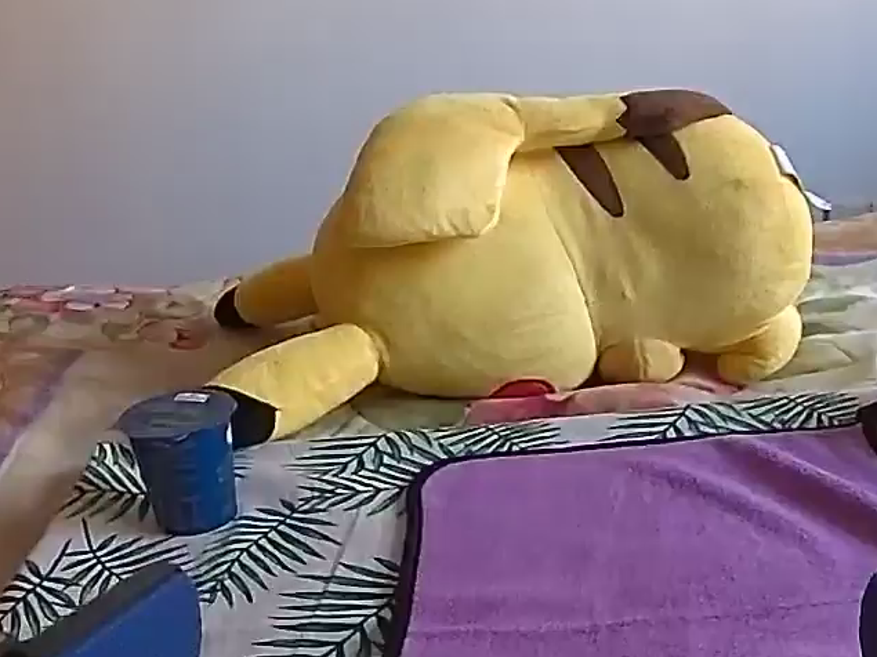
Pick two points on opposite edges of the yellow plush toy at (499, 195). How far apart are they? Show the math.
True size: about 21.6 cm
Endpoints: (487, 93), (522, 378)
Apparent size = sqrt((522 - 487)^2 + (378 - 93)^2) = 287 px
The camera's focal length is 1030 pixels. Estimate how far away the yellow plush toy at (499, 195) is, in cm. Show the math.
Depth = focal length * true size / apparent size = 1030 * 21.6 / 287 = 77.5 cm
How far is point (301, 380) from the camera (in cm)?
68.8
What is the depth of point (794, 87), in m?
1.752
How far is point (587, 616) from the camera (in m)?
0.459
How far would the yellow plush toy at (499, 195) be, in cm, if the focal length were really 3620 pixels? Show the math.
Depth = focal length * true size / apparent size = 3620 * 21.6 / 287 = 272.4 cm
